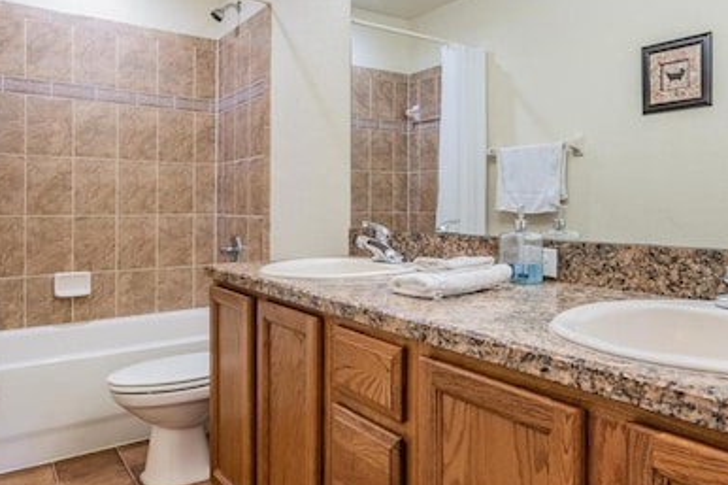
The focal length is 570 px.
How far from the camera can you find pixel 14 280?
9.12 ft

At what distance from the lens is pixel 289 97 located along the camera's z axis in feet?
8.07

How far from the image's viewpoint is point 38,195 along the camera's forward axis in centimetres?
281

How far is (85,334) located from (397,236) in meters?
1.74

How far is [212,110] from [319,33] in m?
1.20

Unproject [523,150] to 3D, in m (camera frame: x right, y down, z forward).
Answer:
(0.44, -0.25, 1.50)

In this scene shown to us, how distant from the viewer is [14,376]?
2.42m

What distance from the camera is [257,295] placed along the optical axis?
5.27ft

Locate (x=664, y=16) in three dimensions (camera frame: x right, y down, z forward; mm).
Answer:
(657, -494, 1158)

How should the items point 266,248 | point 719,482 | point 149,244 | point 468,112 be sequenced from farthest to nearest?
point 149,244, point 266,248, point 468,112, point 719,482

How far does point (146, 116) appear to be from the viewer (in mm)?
3048

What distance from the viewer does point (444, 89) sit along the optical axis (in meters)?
1.77

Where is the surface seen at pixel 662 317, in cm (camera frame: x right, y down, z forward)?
(56, 14, 103)

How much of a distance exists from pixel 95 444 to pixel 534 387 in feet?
7.73

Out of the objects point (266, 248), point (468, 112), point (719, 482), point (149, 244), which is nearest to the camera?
point (719, 482)

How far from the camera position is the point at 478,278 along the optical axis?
125 cm

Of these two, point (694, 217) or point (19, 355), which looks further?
point (19, 355)

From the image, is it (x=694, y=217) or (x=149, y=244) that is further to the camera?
(x=149, y=244)

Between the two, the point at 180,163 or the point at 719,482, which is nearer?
the point at 719,482

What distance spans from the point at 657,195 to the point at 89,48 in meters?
2.74

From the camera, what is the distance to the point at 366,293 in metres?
1.29

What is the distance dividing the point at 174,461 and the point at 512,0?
78.5 inches

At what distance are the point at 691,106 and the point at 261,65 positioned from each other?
6.65 feet
